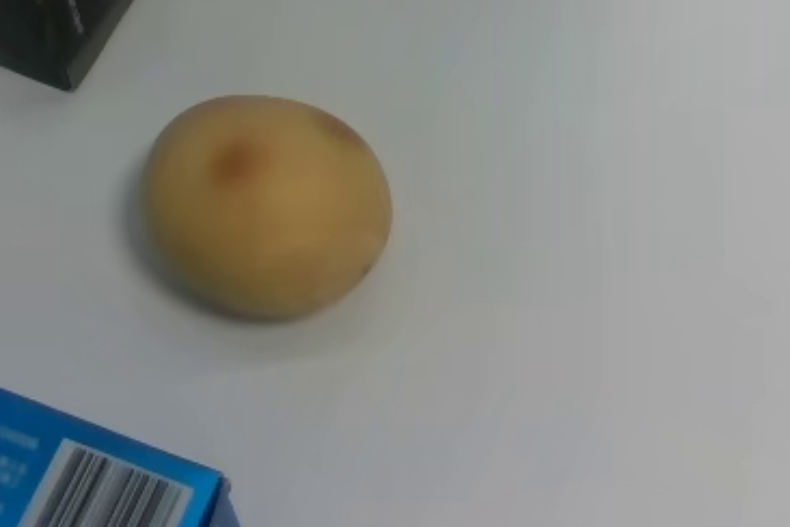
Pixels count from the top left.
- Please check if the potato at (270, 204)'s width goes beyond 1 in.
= Yep
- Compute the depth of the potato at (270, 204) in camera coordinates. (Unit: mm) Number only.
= 361
